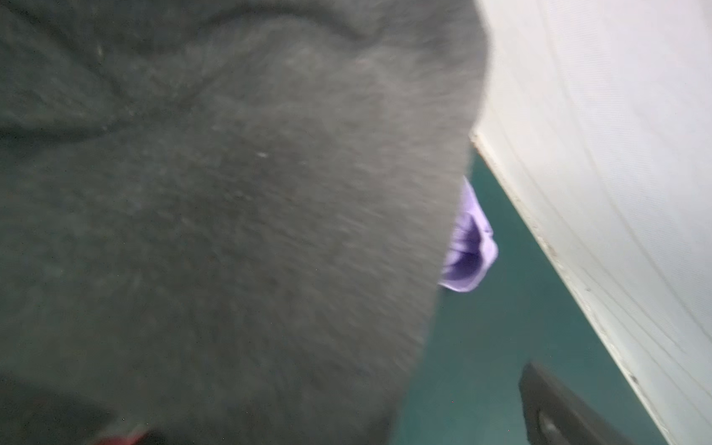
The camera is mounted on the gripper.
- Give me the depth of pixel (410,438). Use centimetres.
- It's roughly 18.7 centimetres from the lens.
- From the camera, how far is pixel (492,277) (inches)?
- Maybe 9.8 inches.
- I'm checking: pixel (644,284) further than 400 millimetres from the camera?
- Nope
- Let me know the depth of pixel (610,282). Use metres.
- 0.270 metres.
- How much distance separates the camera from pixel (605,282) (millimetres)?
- 274 millimetres.
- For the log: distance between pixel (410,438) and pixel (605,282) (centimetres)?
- I get 24.7 centimetres.
